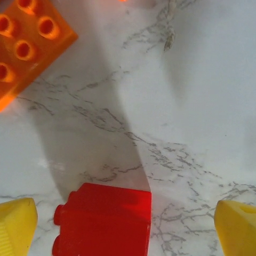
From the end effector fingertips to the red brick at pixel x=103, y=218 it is 1.1 centimetres.
